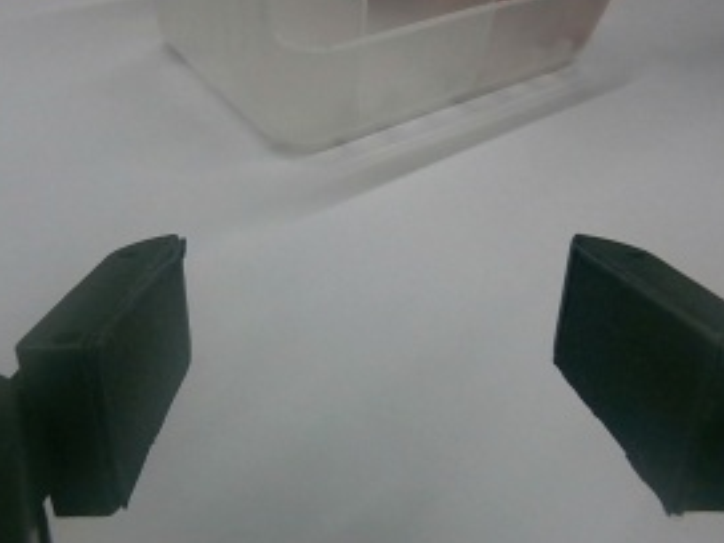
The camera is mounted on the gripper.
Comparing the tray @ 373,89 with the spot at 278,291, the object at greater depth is the tray @ 373,89.
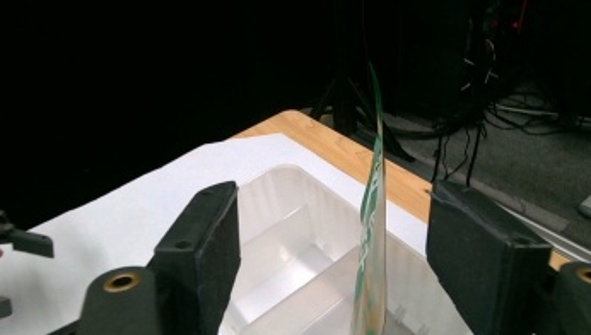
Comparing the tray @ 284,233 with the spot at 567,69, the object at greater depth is the spot at 567,69.
